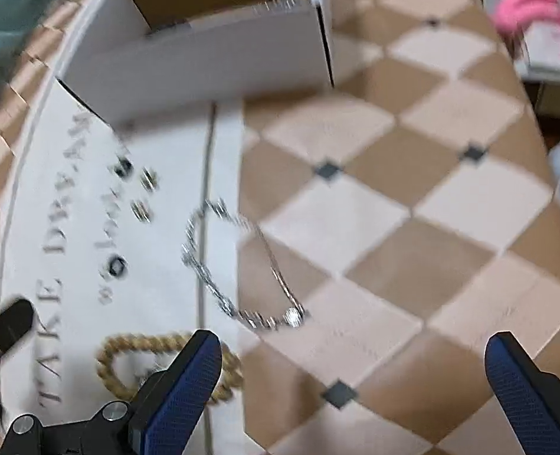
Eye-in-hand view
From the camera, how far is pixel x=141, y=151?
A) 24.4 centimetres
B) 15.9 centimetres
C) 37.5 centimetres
A
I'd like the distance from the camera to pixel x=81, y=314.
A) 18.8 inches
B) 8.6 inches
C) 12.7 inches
B
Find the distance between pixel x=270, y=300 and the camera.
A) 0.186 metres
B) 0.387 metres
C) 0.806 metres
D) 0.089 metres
A
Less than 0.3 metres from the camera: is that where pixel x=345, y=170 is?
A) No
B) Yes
B
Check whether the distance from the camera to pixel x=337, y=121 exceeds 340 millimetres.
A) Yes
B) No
B
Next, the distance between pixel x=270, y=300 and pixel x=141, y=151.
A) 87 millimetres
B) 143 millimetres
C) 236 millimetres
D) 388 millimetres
B
